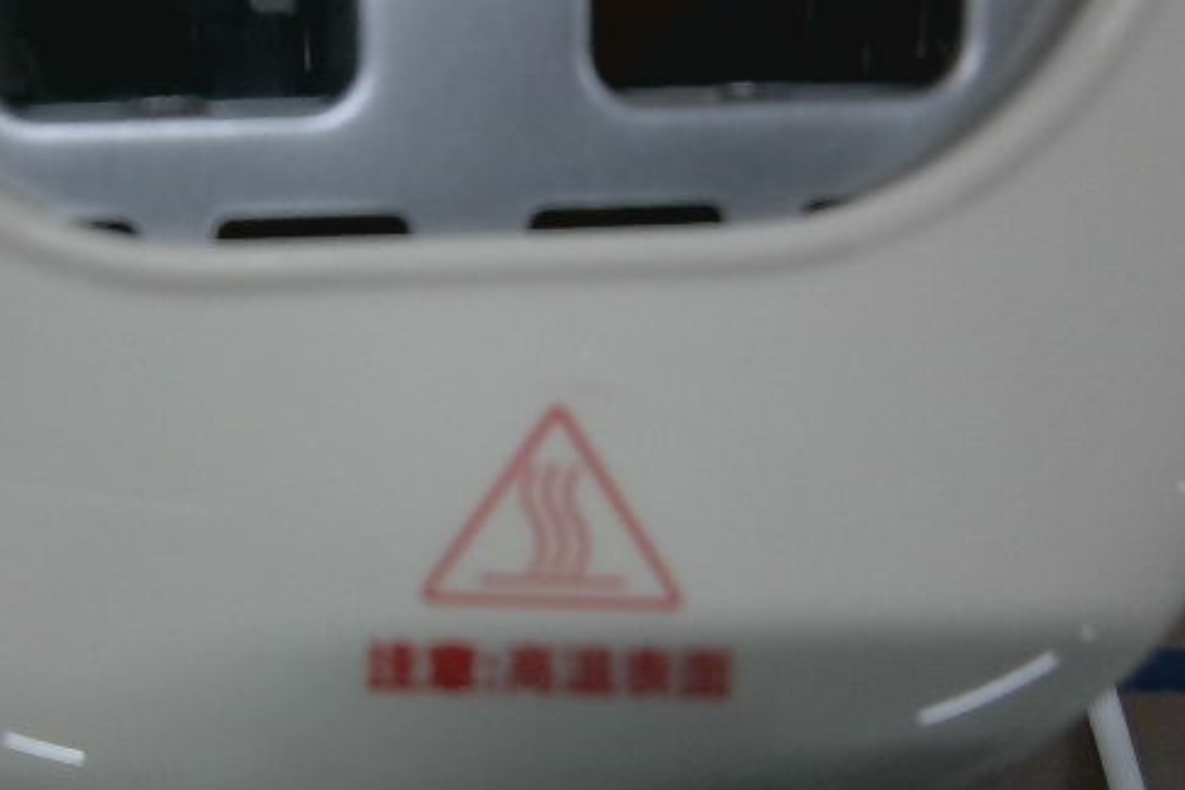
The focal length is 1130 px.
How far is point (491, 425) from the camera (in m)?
0.08
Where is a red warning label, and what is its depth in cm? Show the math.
Location: (552, 540)
Endpoints: (552, 408), (552, 605)
Apparent size = 605 - 408 = 197 px
Physical size ≈ 1.4 cm
Depth = focal length · physical size / apparent size = 1130 · 1.4 / 197 = 8.0 cm
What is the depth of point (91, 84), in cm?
9.4
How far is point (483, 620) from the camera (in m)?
0.08
